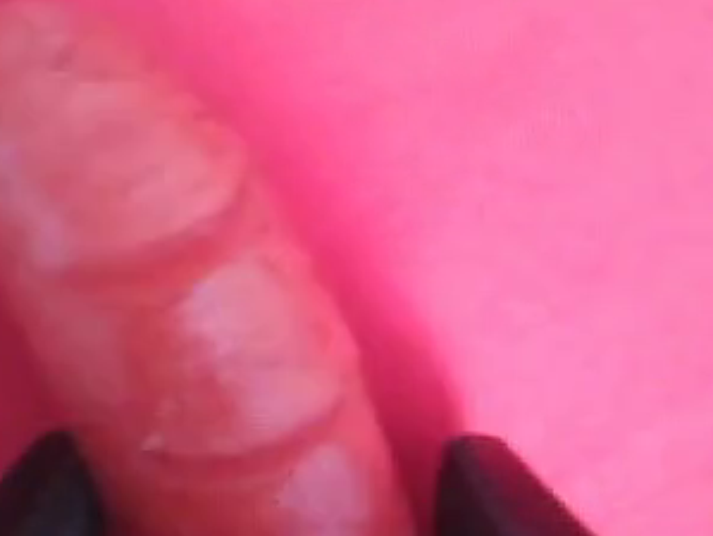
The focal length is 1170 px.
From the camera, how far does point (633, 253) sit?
5.18 inches

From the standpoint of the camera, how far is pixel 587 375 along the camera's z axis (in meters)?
0.132

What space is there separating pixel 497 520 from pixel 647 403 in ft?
0.129

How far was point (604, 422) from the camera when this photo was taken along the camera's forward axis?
13.2 cm

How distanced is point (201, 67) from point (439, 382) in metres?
0.043

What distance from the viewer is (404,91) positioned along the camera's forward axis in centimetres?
12.7

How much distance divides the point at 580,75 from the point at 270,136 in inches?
1.36

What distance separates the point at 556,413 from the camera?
0.431ft

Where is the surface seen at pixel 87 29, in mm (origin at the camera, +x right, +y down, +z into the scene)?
(-25, -22, 108)

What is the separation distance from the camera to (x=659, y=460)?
13.3cm

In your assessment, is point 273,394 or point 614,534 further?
point 614,534

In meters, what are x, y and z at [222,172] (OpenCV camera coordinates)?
(-0.012, -0.009, 0.106)

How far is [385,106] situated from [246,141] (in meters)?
0.015

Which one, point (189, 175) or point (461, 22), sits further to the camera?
point (461, 22)

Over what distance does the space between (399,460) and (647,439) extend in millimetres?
27

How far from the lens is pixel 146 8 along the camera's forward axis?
0.122 metres

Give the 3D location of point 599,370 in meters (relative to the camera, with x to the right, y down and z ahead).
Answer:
(0.026, 0.011, 0.132)

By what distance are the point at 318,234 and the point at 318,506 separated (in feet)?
0.106

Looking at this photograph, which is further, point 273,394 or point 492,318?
point 492,318

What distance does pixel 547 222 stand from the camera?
130 millimetres

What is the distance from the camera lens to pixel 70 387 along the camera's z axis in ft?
0.348
